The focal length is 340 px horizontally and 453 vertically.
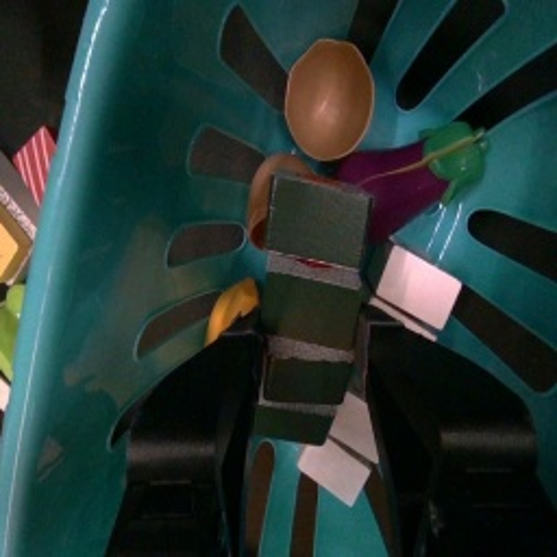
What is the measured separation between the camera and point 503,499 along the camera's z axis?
0.221 ft

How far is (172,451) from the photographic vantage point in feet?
0.23

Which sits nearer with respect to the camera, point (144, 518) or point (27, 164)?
point (144, 518)

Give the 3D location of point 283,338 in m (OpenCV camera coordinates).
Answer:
(0.002, 0.016, 0.125)

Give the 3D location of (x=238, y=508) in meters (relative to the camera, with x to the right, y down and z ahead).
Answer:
(-0.012, 0.051, 0.101)

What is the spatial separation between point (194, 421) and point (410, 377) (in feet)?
0.17

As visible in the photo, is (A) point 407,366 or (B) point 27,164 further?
(B) point 27,164

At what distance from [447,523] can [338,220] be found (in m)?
0.07

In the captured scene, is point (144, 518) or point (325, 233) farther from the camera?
point (325, 233)

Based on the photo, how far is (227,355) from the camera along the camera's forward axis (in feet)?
0.34

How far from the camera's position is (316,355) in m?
0.13

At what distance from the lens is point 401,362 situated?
0.09 m

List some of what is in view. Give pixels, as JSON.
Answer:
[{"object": "basket", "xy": [131, 218]}, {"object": "wooden spoon", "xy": [329, 92]}]

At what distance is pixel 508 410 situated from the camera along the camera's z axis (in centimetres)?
7.2

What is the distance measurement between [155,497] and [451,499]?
2.41 inches

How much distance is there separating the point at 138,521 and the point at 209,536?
0.01m

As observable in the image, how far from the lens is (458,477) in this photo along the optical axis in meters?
0.07

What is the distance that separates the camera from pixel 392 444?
0.11 metres
